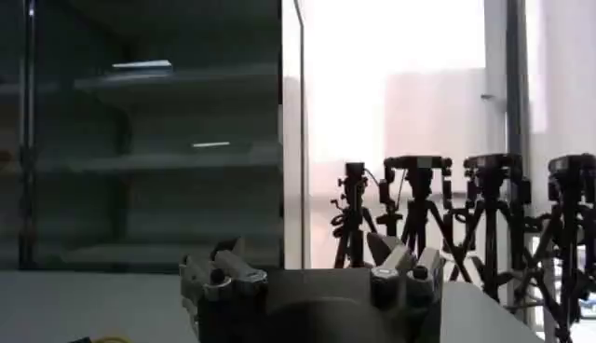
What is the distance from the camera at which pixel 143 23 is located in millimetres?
1461

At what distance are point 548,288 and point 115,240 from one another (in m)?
1.889

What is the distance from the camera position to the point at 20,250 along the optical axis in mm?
1112

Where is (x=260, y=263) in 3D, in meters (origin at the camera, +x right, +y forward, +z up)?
(-0.141, 1.048, -0.290)

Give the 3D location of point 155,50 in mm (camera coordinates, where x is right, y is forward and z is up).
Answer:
(-760, 1587, 656)

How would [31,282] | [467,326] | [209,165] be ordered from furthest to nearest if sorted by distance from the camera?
[209,165]
[31,282]
[467,326]

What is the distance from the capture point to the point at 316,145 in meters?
1.610

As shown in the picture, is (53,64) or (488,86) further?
(488,86)

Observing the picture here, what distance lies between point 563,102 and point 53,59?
2.286m

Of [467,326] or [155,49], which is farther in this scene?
[155,49]

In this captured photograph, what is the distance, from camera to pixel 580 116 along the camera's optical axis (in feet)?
4.877

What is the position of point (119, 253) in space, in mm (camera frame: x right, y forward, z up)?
(-719, 1209, -297)

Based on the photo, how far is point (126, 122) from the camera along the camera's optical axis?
5.205 feet

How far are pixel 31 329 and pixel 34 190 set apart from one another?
92.4cm

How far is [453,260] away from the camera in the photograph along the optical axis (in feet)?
3.954

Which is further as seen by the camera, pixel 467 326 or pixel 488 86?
pixel 488 86

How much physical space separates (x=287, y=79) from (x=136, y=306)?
0.797 metres

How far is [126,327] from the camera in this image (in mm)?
441

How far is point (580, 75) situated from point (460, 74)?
0.551 meters

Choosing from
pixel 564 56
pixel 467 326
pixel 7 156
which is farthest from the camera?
pixel 564 56

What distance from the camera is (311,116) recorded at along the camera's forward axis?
5.288ft

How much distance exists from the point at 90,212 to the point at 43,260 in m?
0.273

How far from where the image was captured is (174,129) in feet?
5.167
